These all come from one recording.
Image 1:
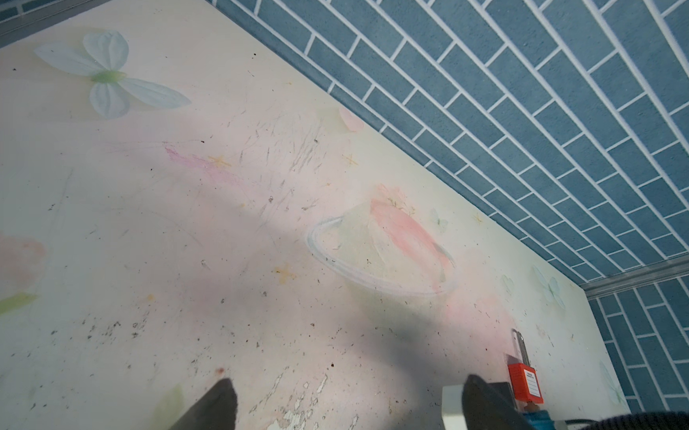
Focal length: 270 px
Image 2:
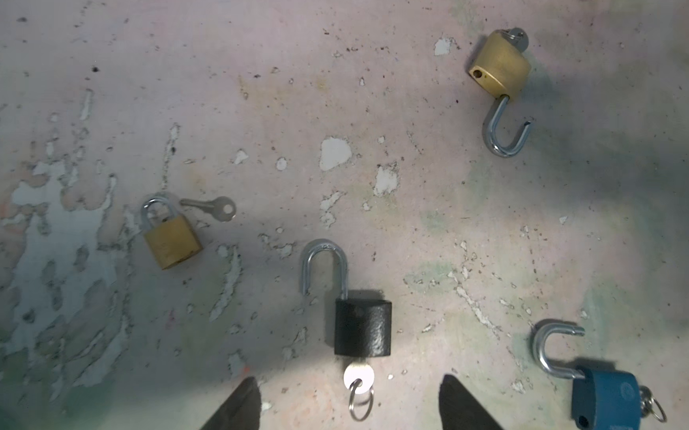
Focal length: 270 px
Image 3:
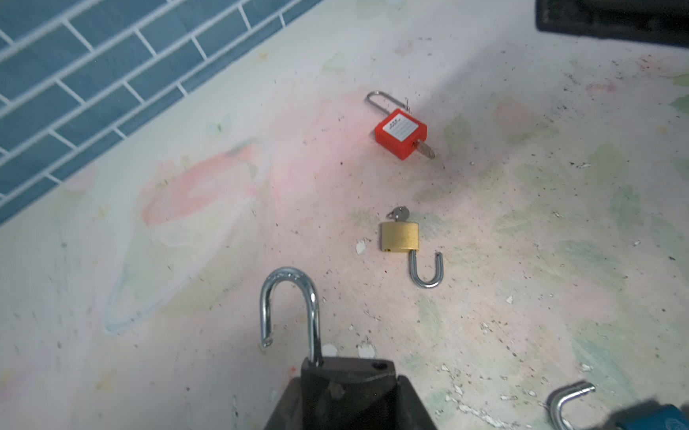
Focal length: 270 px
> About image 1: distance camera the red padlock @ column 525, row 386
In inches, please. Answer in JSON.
{"result_in": 14.4}
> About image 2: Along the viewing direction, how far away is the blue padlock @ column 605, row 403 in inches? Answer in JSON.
{"result_in": 6.1}
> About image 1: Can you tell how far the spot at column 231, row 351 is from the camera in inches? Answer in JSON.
{"result_in": 8.5}
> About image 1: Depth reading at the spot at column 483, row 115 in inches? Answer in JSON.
{"result_in": 19.5}
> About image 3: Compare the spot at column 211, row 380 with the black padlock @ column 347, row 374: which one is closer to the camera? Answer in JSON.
{"result": "black padlock @ column 347, row 374"}
